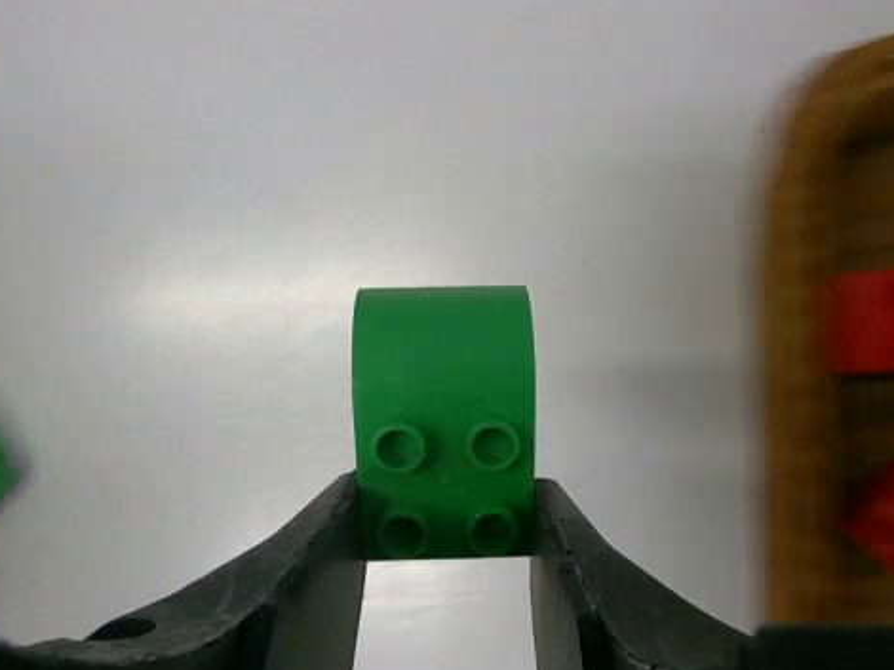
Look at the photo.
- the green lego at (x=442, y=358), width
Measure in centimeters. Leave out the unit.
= 3.2
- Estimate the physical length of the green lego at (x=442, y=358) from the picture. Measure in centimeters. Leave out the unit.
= 5.0
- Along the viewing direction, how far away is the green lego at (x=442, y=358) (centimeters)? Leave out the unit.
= 13.0
